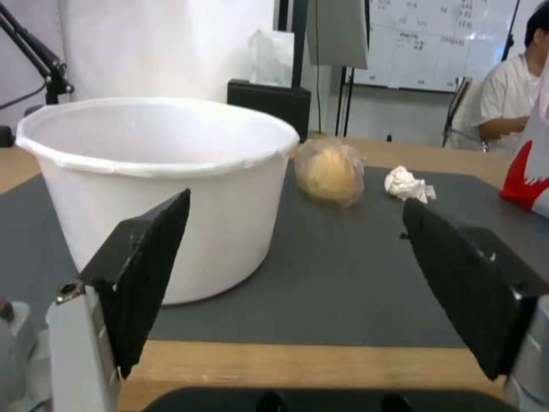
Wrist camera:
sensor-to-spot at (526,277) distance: 7.9 centimeters
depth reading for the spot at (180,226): 11.9 centimeters
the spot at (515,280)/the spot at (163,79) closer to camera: the spot at (515,280)
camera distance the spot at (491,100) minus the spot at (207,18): 116.6 centimeters
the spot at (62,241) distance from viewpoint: 26.4 centimeters
